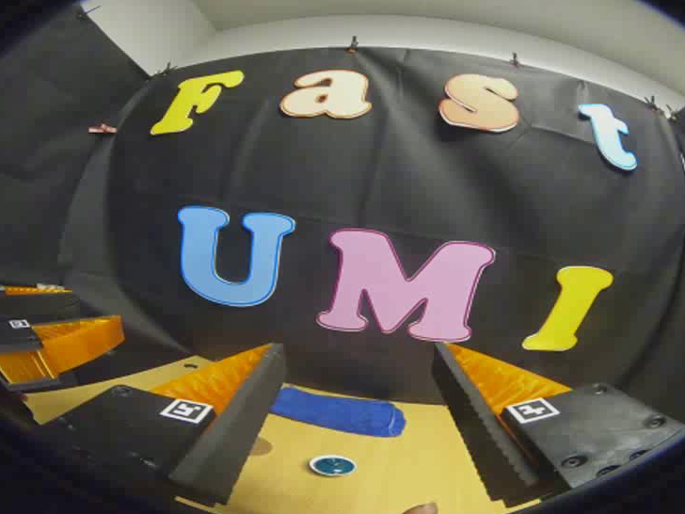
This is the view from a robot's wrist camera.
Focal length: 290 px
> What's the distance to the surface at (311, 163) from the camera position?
63.2 centimetres
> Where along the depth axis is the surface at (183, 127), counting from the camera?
65.4 centimetres
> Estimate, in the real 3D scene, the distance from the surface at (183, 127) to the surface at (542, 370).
132.1 centimetres
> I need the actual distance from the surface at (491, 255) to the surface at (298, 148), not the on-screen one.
53.4 centimetres
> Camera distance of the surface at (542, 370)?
58.6 centimetres
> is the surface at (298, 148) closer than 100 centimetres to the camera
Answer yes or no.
yes
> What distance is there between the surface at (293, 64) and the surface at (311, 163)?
40.6 centimetres
